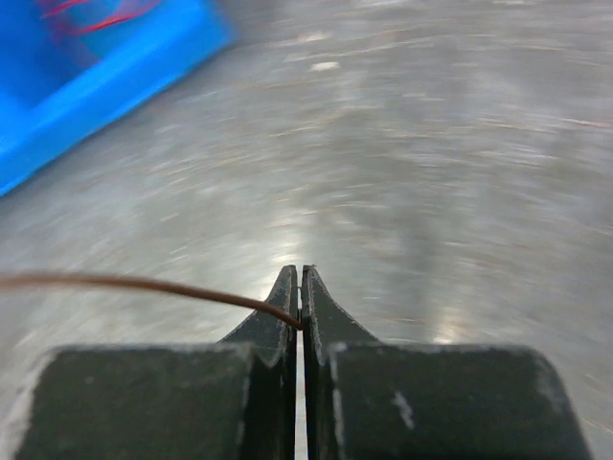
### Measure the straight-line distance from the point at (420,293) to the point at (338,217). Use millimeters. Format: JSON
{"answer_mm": 69}

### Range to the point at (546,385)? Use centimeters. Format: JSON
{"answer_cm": 3.2}

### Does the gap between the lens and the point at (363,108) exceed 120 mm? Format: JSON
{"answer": true}

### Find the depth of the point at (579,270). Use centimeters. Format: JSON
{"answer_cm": 20.2}

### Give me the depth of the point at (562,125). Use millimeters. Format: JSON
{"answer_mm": 211}

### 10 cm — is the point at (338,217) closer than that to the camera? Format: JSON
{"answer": false}

